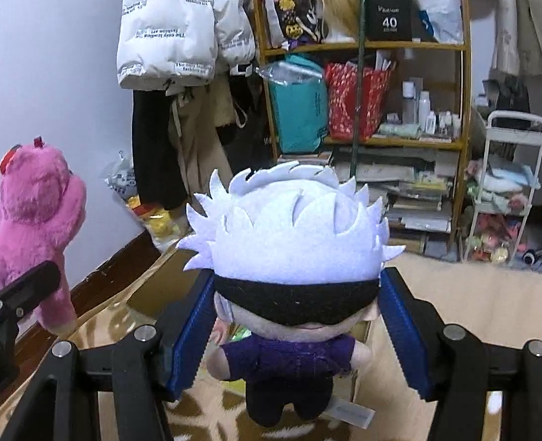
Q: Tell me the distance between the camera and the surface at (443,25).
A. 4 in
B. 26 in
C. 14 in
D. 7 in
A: B
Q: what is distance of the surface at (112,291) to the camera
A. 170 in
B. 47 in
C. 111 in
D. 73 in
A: B
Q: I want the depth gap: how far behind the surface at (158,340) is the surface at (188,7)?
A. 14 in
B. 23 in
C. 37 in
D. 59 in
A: B
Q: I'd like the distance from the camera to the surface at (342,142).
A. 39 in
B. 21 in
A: A
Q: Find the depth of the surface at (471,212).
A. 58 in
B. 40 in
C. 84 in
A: B
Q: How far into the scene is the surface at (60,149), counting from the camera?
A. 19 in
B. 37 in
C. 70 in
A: B
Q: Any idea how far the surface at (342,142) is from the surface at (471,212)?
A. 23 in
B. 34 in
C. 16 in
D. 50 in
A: A
